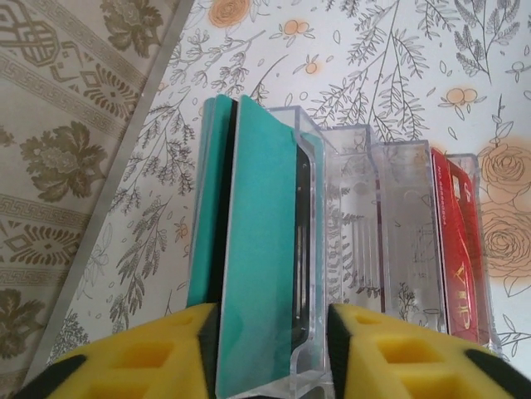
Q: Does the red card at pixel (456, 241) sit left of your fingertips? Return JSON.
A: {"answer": false}
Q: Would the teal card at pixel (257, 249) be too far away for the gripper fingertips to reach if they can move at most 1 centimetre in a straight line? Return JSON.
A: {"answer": true}
